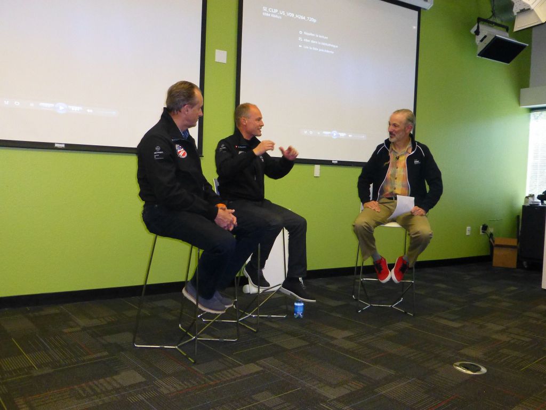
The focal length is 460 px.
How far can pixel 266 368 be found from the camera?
2096 mm

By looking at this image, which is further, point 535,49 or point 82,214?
point 535,49

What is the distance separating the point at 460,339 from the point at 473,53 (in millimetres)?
3836

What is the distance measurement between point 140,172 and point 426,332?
1.84m

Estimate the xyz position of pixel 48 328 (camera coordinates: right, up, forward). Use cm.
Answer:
(-124, -68, 257)

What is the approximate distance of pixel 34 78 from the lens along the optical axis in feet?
9.53

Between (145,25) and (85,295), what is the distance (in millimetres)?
1911

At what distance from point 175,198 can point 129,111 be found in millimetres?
1405

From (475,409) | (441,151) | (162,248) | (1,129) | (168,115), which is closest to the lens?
(475,409)

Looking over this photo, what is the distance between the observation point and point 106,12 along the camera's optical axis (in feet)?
10.1

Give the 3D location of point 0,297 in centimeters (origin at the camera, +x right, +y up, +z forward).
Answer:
(-170, -57, 289)

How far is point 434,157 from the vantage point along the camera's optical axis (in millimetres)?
4977

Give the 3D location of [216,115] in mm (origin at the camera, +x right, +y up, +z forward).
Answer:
(-435, 691, 3594)

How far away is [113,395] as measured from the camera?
1.78 meters

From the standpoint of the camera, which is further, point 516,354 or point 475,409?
point 516,354

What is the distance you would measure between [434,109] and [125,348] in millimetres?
3983

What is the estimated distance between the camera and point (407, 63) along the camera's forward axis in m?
4.63

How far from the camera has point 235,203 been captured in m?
2.74

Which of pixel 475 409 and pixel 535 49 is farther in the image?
pixel 535 49

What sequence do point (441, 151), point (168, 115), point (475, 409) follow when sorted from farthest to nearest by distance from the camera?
point (441, 151) > point (168, 115) > point (475, 409)

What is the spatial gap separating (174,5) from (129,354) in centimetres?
241

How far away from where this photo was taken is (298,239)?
286 cm

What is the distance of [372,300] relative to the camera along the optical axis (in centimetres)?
345
